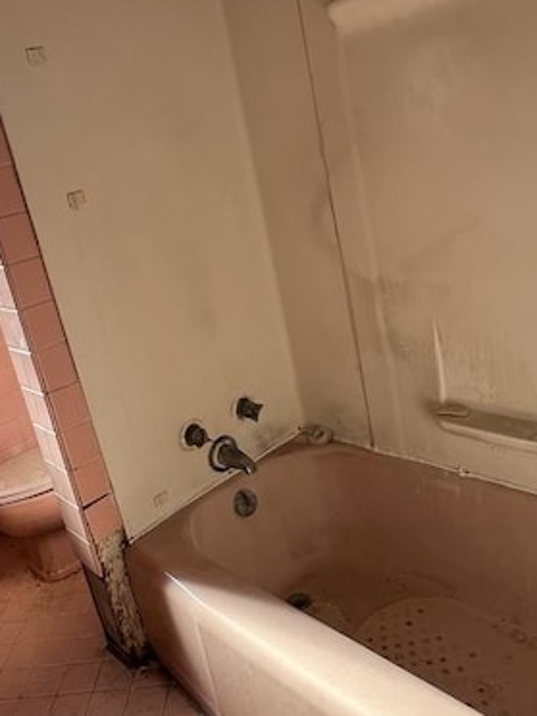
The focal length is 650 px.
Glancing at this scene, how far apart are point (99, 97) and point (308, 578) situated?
5.12 feet

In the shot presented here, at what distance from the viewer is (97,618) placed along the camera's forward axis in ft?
7.02

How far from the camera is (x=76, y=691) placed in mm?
1866

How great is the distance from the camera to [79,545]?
183cm

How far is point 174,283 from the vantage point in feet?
6.09

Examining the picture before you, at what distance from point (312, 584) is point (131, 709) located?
66 centimetres

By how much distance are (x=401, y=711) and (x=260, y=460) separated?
3.28ft

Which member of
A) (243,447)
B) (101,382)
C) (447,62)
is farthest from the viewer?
(243,447)

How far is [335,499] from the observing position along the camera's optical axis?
7.03 ft

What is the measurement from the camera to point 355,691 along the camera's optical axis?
4.07ft

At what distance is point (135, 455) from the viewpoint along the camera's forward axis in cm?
182

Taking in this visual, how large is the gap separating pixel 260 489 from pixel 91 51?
4.41 feet

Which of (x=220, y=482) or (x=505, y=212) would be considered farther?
(x=220, y=482)

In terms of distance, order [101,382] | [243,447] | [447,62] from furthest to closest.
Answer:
[243,447]
[101,382]
[447,62]

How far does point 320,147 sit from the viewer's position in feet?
5.85

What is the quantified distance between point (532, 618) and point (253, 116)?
61.7 inches

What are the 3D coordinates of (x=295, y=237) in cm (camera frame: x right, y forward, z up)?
(6, 198, 37)

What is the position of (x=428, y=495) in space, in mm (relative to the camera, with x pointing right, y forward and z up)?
(436, 1935, -392)

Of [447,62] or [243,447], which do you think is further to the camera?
[243,447]

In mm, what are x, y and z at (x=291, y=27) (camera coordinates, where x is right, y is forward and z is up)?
(46, 1697, 865)

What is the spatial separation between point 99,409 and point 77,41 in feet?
3.13

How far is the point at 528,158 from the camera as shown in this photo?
1.44 meters

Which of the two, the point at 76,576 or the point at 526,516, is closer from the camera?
the point at 526,516
